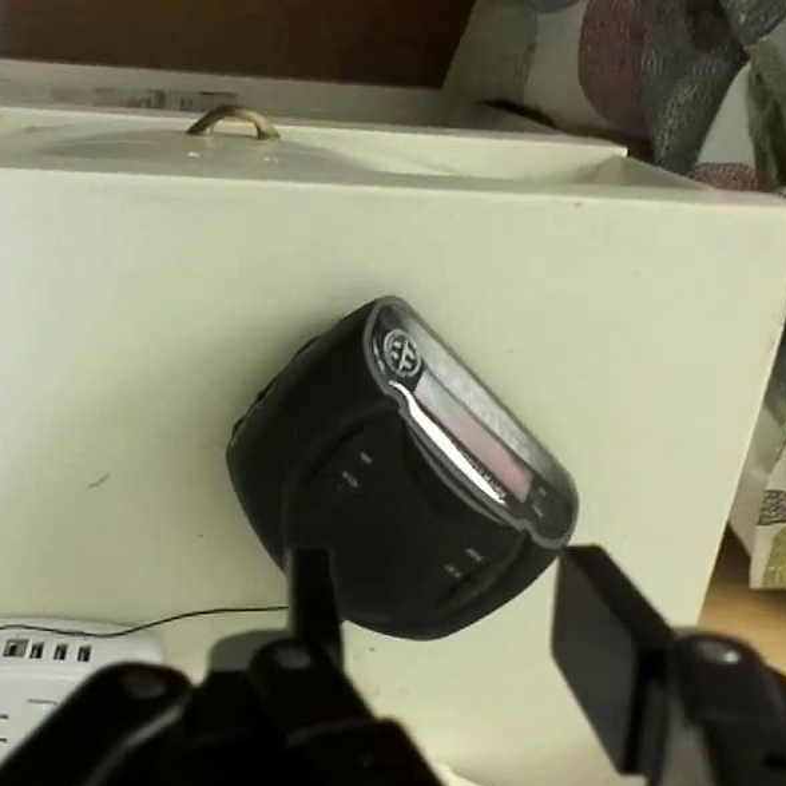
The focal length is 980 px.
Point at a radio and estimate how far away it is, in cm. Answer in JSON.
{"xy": [403, 496], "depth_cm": 36.9}
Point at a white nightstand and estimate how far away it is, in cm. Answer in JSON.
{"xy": [82, 320], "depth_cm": 38.2}
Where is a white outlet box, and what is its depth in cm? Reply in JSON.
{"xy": [0, 707], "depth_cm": 41.2}
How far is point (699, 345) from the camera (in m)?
0.405
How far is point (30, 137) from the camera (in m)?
0.523
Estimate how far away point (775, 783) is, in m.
0.093
